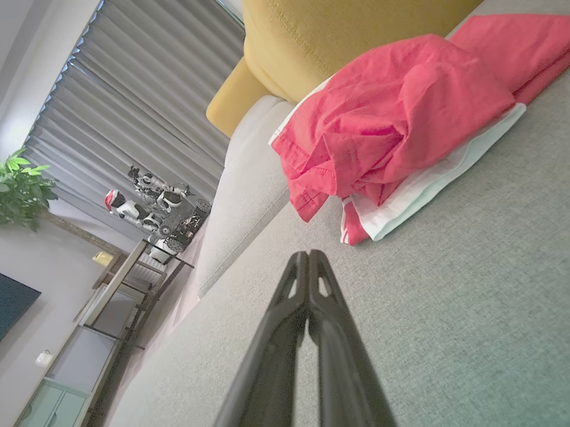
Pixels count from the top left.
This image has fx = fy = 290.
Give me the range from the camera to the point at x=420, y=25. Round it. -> roughly 0.50 m
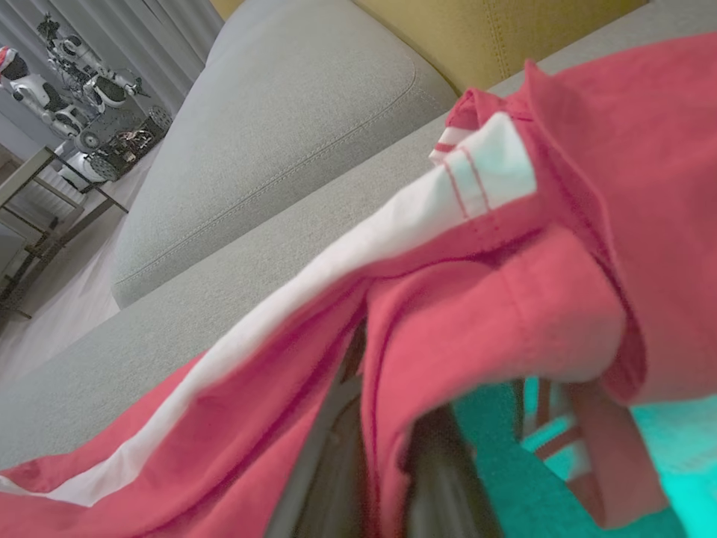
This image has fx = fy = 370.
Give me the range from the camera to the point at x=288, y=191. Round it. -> roughly 0.46 m
